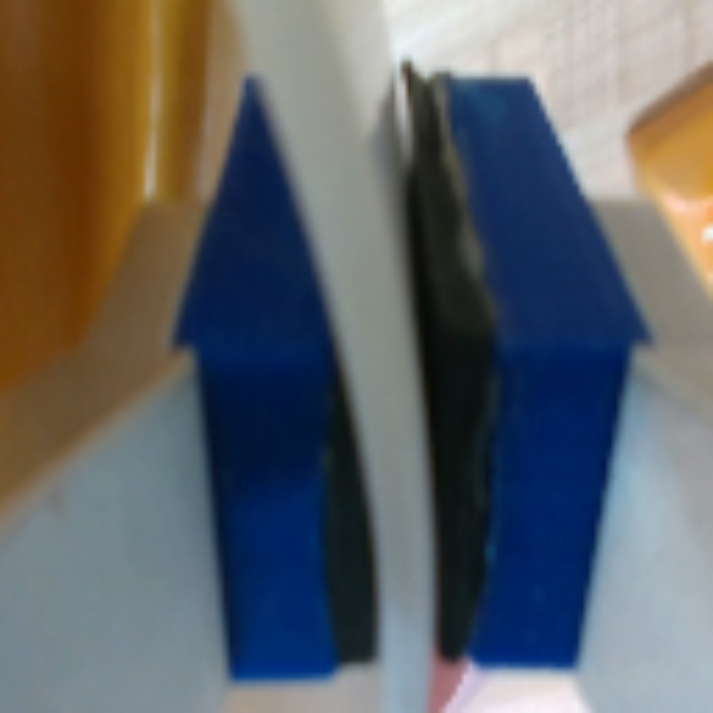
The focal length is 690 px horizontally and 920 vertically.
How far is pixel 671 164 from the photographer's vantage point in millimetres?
258

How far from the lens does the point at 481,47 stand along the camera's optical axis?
0.258m

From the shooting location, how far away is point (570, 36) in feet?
0.847

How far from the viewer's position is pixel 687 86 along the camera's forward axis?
262mm

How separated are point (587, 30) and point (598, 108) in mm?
23

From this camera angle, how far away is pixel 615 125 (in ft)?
0.884

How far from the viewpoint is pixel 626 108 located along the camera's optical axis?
267 millimetres

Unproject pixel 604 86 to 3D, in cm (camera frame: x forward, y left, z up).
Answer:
(26.4, -9.4, 7.7)

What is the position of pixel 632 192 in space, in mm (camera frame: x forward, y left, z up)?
(280, -111, 49)

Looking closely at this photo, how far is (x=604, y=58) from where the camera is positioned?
0.260 metres

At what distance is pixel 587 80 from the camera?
263mm

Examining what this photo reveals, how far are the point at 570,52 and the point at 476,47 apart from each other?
36mm

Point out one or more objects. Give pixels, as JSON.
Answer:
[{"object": "orange hot dog", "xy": [86, 197]}]
